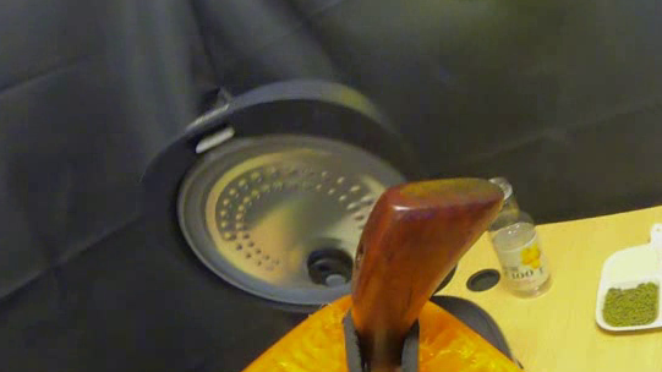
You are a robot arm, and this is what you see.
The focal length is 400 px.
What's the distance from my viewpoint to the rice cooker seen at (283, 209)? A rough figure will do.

Maybe 11 in.

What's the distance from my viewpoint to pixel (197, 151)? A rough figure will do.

Maybe 9 in.

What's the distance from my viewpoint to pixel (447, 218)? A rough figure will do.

Maybe 3 in.

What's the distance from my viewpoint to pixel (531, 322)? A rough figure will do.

Maybe 16 in.

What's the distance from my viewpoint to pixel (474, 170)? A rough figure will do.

Maybe 27 in.

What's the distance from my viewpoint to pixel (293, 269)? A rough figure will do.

Maybe 13 in.

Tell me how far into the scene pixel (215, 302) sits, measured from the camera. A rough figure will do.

Estimated at 32 in.

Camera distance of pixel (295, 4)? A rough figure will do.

Somewhere near 28 in.

